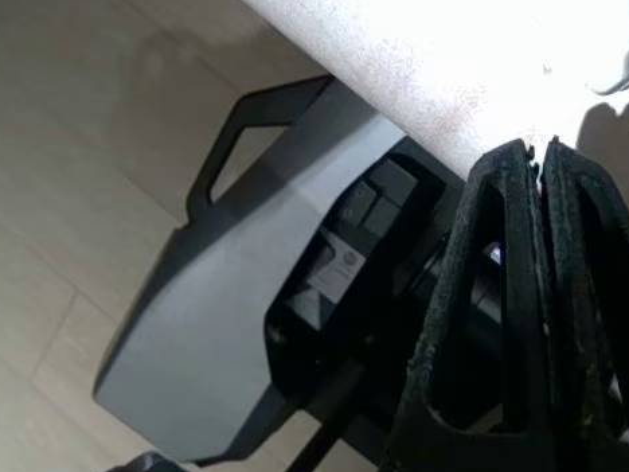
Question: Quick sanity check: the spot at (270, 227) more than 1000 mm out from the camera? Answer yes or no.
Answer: no

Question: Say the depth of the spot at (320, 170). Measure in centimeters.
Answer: 68.3 cm

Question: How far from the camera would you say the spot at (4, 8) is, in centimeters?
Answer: 101.4 cm

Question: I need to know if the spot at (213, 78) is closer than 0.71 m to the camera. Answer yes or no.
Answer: no

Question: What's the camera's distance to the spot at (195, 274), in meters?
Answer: 0.768 m

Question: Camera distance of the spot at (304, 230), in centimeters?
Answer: 71.5 cm

